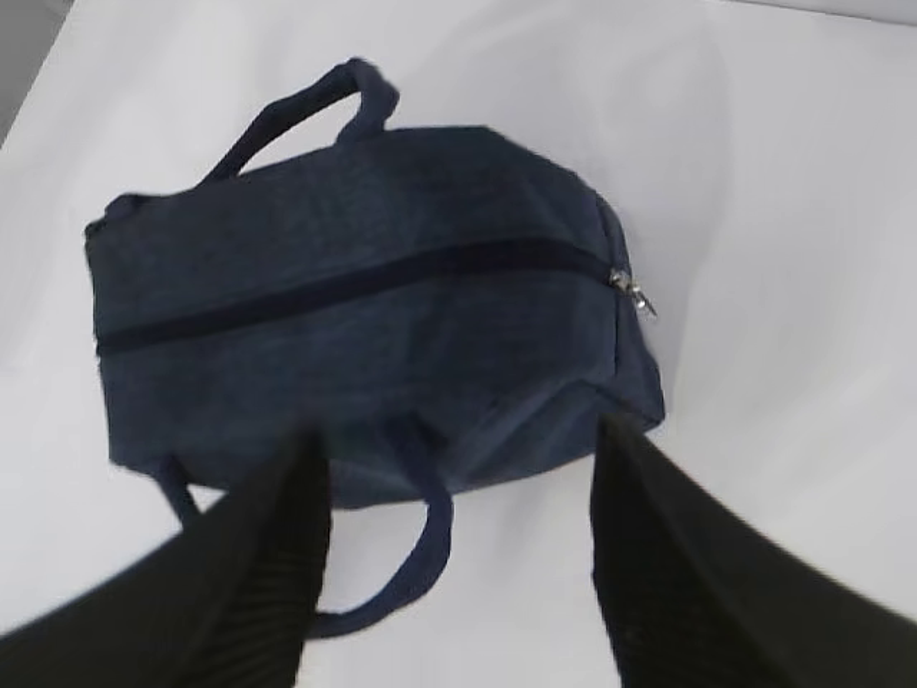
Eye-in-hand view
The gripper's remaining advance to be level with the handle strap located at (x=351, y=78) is 8.6 in.
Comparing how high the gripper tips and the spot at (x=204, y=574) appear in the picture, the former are higher.
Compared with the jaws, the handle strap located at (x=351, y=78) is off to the left.
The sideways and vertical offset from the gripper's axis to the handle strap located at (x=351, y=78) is 1.6 in left and 1.6 in up.
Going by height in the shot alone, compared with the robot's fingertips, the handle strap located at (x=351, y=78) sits higher.
